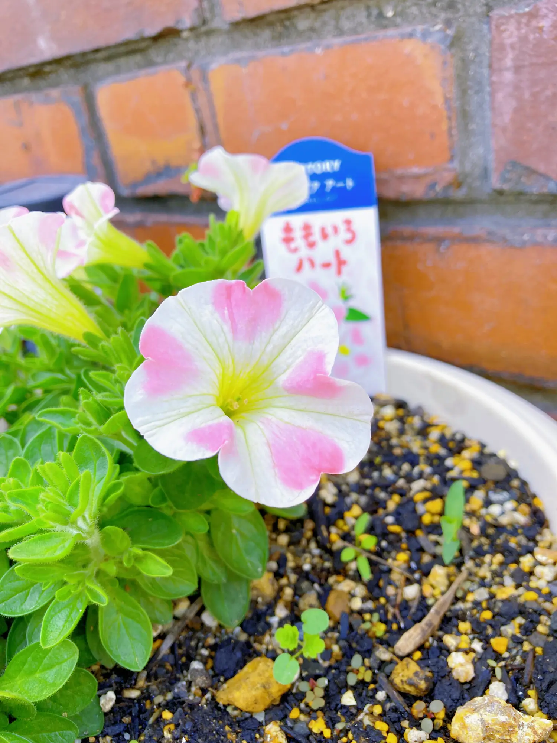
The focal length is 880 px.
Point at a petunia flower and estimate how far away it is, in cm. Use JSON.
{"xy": [248, 388], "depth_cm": 23.7}
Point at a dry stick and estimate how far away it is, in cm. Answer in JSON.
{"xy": [428, 621], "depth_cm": 27.2}
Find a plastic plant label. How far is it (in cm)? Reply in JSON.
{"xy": [335, 251], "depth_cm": 33.6}
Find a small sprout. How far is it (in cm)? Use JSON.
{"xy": [452, 521], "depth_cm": 29.5}
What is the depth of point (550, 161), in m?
0.291
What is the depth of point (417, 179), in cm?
32.0
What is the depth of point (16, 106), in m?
0.419
